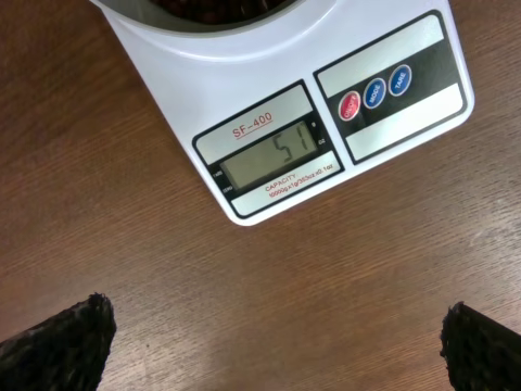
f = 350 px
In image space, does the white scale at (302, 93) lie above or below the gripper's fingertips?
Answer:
Above.
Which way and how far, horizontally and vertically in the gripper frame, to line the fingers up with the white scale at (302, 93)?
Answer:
0.4 in to the right, 1.5 in up.
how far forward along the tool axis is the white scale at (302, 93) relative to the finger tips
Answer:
About 4.7 in.
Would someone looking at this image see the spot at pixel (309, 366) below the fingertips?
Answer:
Yes.
